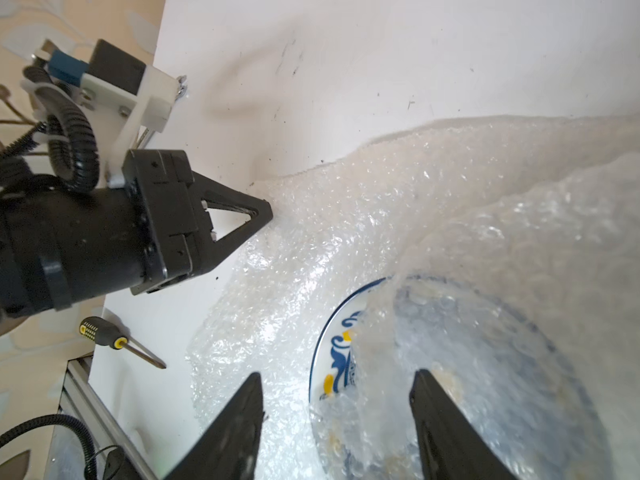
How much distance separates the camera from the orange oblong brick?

orange oblong brick not found

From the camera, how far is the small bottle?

not found

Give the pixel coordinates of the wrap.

(360, 208)

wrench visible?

no

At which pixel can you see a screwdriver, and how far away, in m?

(105, 332), 0.386 metres

